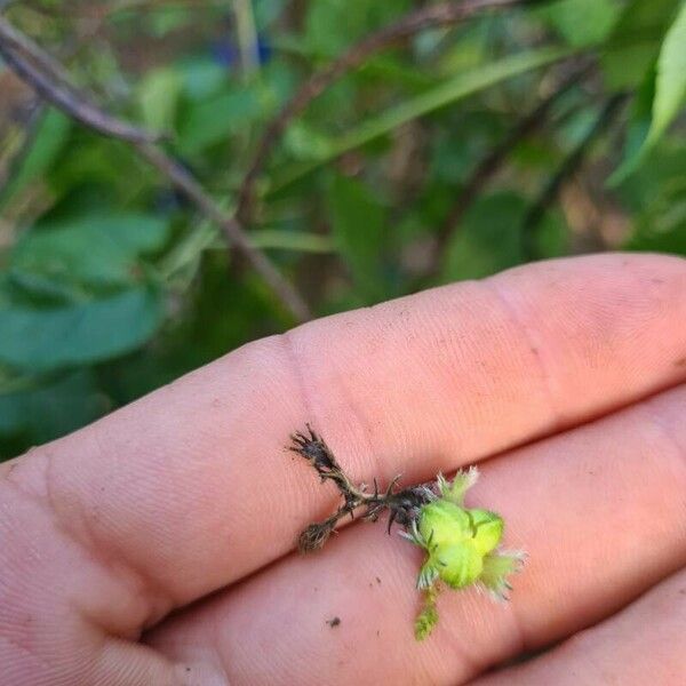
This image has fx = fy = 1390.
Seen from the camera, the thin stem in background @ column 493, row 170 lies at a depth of 0.381 metres.
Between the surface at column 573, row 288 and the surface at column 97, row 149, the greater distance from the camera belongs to the surface at column 97, row 149.
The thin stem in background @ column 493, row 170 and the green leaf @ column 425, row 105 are 0.029 metres apart.
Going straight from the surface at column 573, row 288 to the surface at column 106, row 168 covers 0.149 metres.
